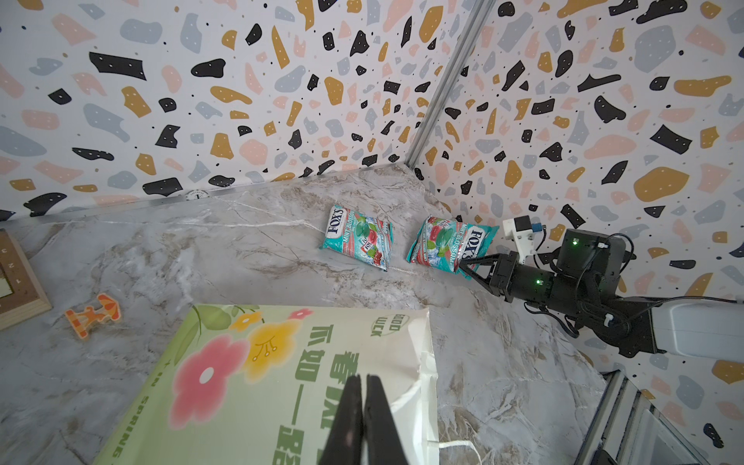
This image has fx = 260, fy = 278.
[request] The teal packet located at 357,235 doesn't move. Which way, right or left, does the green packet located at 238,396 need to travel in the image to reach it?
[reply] Right.
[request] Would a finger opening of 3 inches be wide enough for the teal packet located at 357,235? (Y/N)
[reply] N.
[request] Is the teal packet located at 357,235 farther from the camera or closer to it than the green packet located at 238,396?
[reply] Farther.
